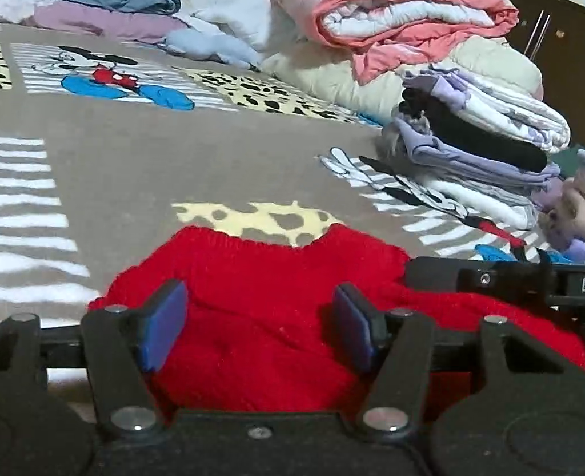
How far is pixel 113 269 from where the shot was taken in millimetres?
207

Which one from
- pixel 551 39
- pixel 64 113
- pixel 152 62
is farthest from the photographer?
pixel 551 39

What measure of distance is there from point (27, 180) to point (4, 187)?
20 mm

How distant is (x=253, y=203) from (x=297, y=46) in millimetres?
795

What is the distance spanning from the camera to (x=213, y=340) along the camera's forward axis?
0.442 ft

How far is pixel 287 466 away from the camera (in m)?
0.05

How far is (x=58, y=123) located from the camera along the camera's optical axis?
33.9 centimetres

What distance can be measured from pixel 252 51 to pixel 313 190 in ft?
2.55

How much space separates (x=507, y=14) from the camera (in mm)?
922

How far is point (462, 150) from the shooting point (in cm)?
54.7

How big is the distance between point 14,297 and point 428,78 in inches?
21.66

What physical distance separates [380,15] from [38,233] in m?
0.90

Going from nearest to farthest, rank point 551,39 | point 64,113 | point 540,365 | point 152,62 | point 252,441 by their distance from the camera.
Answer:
point 252,441, point 540,365, point 64,113, point 152,62, point 551,39

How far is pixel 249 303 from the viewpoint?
0.15m

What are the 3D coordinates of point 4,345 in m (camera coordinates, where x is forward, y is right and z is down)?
(0.077, -0.064, 0.026)

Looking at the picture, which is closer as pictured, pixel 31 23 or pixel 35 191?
pixel 35 191

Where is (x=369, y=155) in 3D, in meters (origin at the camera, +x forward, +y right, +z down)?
(0.604, 0.113, -0.118)

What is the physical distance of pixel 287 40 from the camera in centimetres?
108.2

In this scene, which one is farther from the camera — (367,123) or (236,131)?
(367,123)

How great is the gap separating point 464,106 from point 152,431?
1.838 feet

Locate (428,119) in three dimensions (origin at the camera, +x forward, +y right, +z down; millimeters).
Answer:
(536, 184, -154)

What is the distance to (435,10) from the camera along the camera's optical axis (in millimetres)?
866
